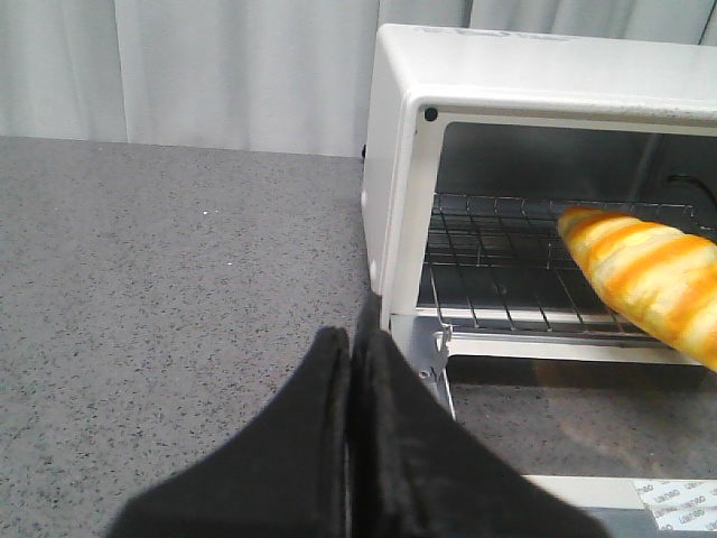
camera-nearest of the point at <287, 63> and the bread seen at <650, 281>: the bread seen at <650, 281>
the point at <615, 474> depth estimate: 0.337 metres
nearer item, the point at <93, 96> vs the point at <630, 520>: the point at <630, 520>
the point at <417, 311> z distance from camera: 0.395 metres
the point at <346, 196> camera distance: 0.646 metres
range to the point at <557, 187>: 0.538 metres
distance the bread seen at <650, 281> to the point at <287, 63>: 0.506 metres
